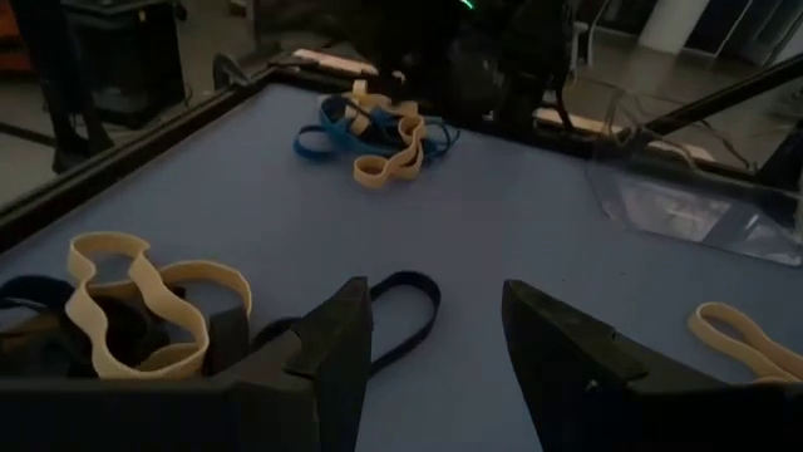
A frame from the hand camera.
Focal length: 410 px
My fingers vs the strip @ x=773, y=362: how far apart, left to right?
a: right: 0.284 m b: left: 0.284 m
a
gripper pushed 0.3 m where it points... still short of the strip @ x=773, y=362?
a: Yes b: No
b
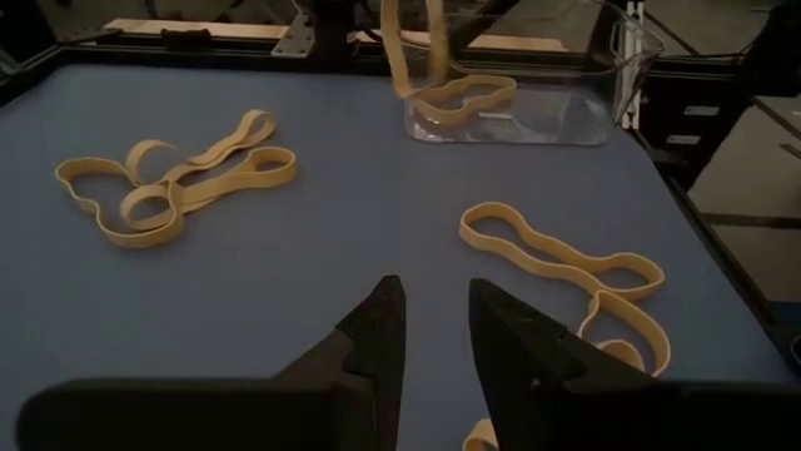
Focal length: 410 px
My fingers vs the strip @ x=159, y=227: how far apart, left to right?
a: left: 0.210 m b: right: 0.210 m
a
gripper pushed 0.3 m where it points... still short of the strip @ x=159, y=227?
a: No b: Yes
a
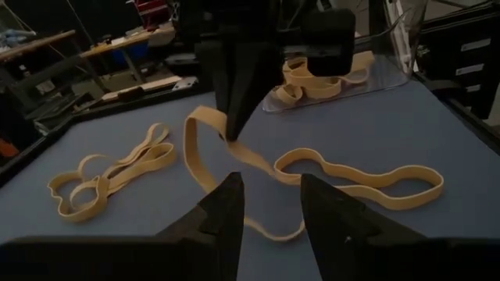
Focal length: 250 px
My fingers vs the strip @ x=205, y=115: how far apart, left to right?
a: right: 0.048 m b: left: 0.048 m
b
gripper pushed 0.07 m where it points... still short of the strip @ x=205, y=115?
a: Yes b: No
a
